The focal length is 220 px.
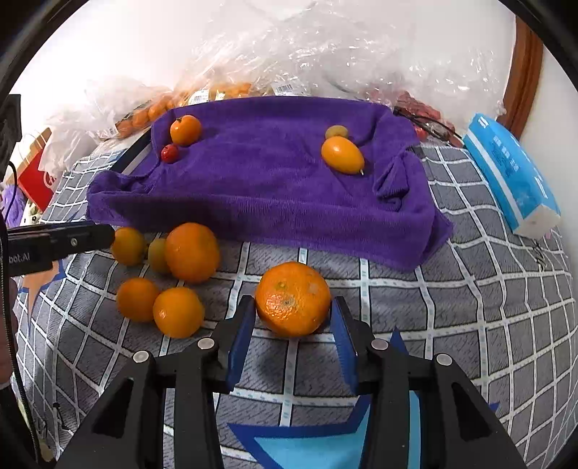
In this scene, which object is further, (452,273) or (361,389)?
(452,273)

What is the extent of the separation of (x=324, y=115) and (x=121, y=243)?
0.862 feet

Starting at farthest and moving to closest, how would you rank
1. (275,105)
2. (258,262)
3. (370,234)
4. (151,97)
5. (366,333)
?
(151,97), (275,105), (258,262), (370,234), (366,333)

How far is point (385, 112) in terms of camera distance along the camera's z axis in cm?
22.2

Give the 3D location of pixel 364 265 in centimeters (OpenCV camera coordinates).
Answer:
(4.8, 1.3, 14.4)

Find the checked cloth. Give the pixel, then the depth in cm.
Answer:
(470, 307), 11.2 cm

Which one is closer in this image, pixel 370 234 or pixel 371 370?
pixel 371 370

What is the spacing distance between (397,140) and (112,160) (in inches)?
16.82

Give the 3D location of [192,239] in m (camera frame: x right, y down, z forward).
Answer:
(-0.062, -0.004, 0.127)

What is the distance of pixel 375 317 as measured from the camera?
0.123 m

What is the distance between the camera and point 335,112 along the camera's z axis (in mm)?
241

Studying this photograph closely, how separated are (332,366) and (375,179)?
0.154 meters

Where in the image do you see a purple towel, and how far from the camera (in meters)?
(275, 180), 0.193 meters

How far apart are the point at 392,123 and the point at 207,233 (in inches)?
8.91

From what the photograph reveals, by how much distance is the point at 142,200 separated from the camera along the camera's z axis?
0.489ft

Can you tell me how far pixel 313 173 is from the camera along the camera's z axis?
0.194 meters

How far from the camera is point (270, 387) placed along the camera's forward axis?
0.351ft

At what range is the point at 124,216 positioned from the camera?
6.52 inches

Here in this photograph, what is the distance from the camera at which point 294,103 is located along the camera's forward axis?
0.247 meters
